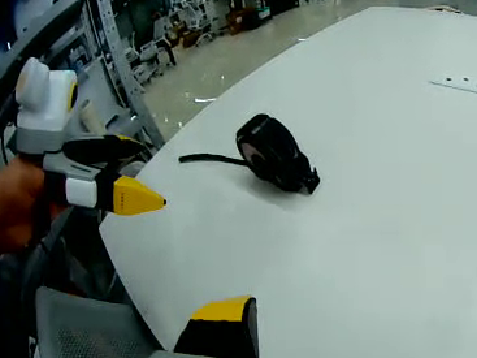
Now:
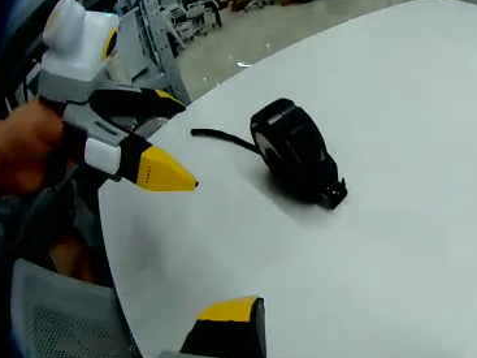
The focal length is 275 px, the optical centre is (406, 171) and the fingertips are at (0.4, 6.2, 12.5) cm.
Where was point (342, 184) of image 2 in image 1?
[314, 172]
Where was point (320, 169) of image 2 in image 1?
[296, 164]
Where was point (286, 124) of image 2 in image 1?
[266, 132]
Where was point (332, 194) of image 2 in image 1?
[308, 181]
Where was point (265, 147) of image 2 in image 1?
[251, 154]
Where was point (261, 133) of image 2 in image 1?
[247, 142]
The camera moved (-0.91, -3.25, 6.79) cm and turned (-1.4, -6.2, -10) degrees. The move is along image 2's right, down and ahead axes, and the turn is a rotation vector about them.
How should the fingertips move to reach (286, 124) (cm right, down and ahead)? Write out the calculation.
Same point in image 1: (266, 132)
Lens distortion: too large to triangulate
Depth by eye ≈ 21.7 cm
Right of the camera ≈ -10.2 cm
Down from the camera ≈ -4.0 cm
From the fingertips = (right, down, depth) - fingertips = (-10.2, -4.0, 21.7) - (0.4, 6.2, 12.5) = (-10.6, -10.2, 9.2) cm
Is that point where the fingertips would close? no
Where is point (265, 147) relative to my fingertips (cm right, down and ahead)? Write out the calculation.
Same point in image 1: (251, 154)
Lens distortion: too large to triangulate
Depth by eye ≈ 23.6 cm
Right of the camera ≈ -13.3 cm
Down from the camera ≈ -2.2 cm
From the fingertips = (right, down, depth) - fingertips = (-13.3, -2.2, 23.6) - (0.4, 6.2, 12.5) = (-13.7, -8.4, 11.1) cm
Is that point where the fingertips would close? no
